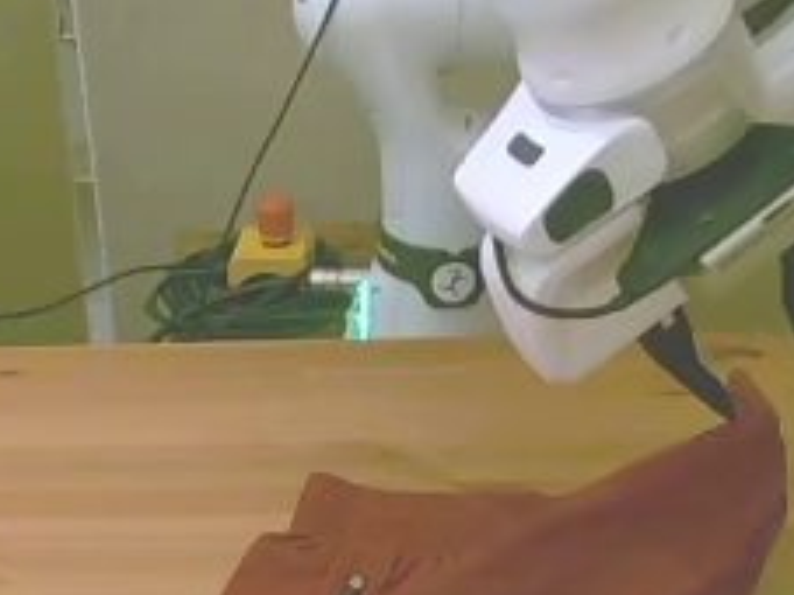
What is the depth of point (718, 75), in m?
0.53
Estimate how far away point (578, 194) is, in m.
0.55
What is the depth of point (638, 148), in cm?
53.9
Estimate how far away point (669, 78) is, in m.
0.52
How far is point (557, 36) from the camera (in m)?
0.52
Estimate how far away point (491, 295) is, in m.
0.61
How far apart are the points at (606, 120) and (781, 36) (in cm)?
10.2
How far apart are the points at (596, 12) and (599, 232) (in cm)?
9.8
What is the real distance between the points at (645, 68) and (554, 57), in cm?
3.4
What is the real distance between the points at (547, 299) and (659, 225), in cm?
6.0
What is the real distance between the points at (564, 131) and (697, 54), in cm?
5.8
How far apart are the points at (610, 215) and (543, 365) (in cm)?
7.5
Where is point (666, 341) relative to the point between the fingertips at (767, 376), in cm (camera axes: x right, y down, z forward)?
-6.6, -1.4, -5.0
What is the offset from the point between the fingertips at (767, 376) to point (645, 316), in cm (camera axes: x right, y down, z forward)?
-8.2, -2.3, -7.2
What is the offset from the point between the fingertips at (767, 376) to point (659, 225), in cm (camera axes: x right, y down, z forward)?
-8.2, -6.0, -9.3
